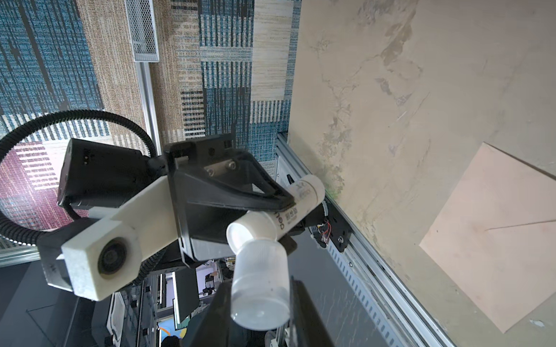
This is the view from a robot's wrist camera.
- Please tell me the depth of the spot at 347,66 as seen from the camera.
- 457 mm
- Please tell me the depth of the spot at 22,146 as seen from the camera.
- 555 mm
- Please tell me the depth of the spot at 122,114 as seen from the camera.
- 608 mm
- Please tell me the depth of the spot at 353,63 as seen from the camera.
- 441 mm
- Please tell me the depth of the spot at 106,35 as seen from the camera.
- 513 mm
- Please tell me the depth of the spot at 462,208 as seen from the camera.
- 306 mm
